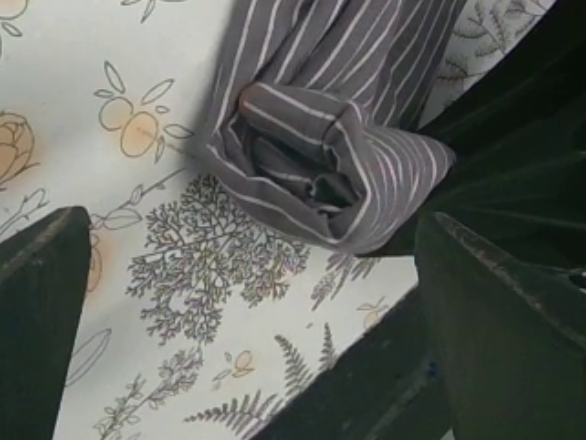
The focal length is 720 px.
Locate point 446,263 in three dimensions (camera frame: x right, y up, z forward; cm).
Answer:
(2.7, -0.8, 13.1)

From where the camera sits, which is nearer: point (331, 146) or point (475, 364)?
point (475, 364)

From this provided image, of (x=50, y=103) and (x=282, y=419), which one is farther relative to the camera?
(x=282, y=419)

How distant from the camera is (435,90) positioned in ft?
0.934

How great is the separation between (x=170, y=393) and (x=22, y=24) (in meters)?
0.130

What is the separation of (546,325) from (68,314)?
0.088 metres

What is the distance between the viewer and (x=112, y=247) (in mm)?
197

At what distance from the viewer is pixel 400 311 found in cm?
32.7

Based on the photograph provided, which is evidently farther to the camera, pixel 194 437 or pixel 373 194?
pixel 194 437

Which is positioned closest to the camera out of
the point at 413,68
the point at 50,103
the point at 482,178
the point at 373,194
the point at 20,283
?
the point at 20,283

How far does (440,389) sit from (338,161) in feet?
0.767

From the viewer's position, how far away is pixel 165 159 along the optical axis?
0.653ft

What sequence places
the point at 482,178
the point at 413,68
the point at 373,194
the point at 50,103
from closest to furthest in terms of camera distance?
the point at 50,103 → the point at 373,194 → the point at 482,178 → the point at 413,68

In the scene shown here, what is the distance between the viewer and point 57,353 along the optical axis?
131 mm

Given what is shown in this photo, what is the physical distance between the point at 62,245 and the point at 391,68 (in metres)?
0.145

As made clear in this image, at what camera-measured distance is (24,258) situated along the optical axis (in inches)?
4.38

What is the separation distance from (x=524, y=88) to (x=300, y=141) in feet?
0.261

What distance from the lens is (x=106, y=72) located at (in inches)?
6.88

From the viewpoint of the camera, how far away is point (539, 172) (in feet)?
0.701

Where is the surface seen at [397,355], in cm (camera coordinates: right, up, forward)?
(4.7, -6.1, 33.9)

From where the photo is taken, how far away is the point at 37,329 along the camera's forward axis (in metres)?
0.117

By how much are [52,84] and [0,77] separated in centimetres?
1.3

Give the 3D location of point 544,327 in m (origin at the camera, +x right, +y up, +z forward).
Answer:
(0.030, -0.013, 0.089)
